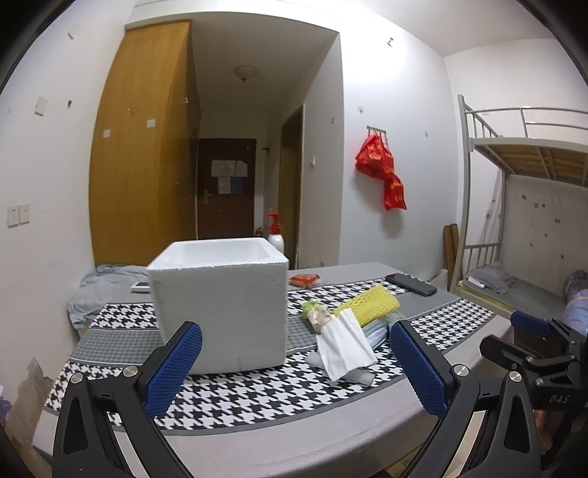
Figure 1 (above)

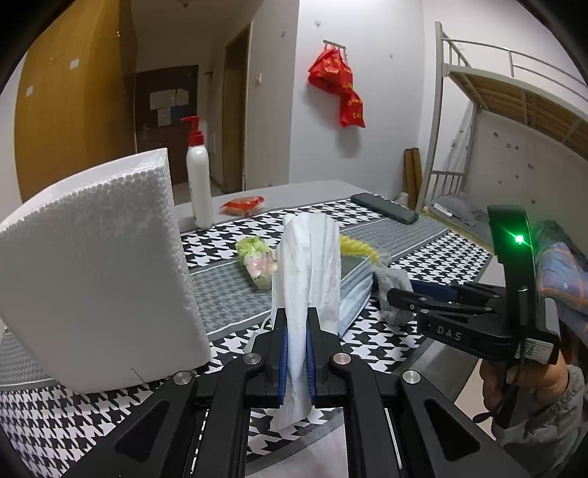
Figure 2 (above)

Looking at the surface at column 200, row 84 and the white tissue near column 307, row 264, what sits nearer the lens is the white tissue near column 307, row 264.
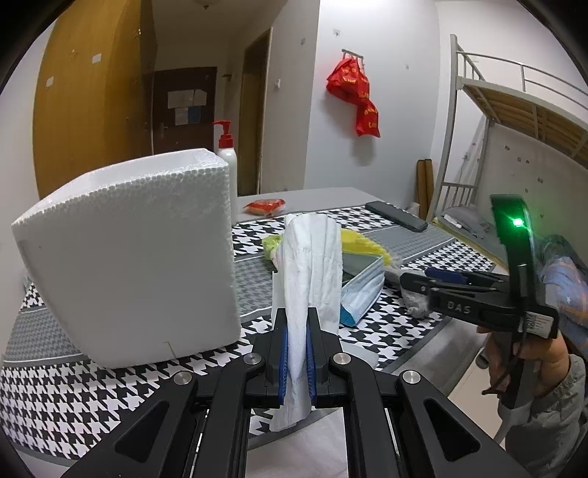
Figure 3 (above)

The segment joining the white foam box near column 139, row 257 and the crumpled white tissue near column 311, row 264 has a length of 0.11 m.
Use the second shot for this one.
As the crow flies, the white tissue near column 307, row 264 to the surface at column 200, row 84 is 4.02 m.
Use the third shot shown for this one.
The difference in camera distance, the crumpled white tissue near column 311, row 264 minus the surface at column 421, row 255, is -0.24 m.
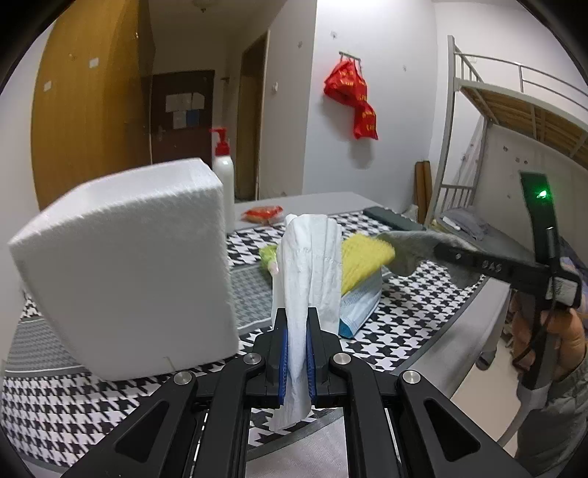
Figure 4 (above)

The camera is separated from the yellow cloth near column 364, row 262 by 0.26 m.
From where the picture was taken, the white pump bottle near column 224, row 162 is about 0.36 m away.
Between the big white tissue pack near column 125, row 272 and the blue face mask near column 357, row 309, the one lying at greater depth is the blue face mask.
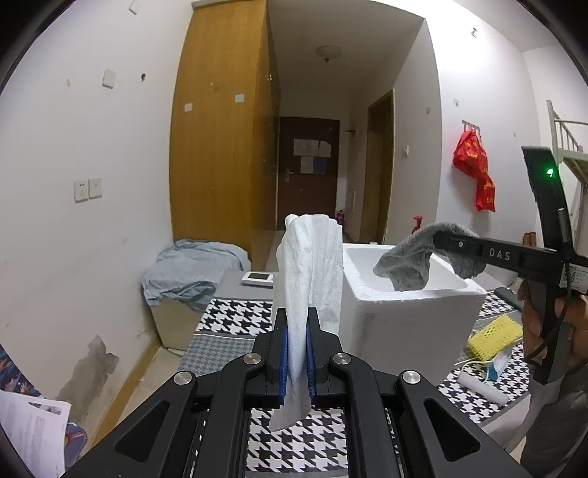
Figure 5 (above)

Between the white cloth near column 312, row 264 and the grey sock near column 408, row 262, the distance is 0.17 m.
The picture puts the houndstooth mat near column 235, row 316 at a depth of 0.43 m.
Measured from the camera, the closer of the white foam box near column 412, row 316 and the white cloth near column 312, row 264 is the white cloth.
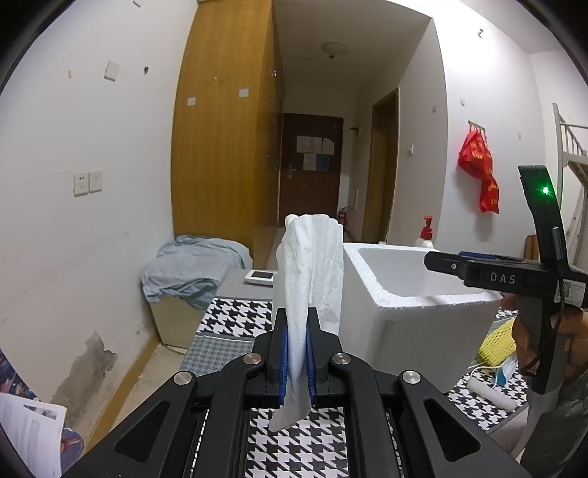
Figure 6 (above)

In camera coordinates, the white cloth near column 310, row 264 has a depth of 0.13 m.
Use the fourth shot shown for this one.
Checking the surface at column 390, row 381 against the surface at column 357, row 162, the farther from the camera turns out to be the surface at column 357, row 162.
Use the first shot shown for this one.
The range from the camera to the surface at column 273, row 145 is 3.24 m.
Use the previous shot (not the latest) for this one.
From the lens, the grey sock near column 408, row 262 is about 0.25 m away.
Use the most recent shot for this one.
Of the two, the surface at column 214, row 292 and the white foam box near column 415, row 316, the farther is the surface at column 214, row 292.
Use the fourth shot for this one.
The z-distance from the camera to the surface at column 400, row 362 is 0.20 m.
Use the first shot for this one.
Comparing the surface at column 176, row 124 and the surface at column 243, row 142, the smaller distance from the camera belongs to the surface at column 176, row 124.
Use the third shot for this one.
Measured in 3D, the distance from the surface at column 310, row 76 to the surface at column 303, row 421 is 1.63 m.
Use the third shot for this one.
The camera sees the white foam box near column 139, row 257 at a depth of 0.12 m.
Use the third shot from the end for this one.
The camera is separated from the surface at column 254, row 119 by 2.38 m.
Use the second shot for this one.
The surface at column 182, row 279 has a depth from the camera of 0.12 m.
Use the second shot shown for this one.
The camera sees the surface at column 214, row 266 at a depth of 0.29 m.
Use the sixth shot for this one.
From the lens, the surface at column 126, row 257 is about 0.91 m away.
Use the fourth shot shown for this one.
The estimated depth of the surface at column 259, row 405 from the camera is 0.06 m.
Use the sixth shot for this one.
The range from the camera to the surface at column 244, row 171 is 1.32 m.
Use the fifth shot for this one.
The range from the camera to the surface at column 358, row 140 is 2.97 m.
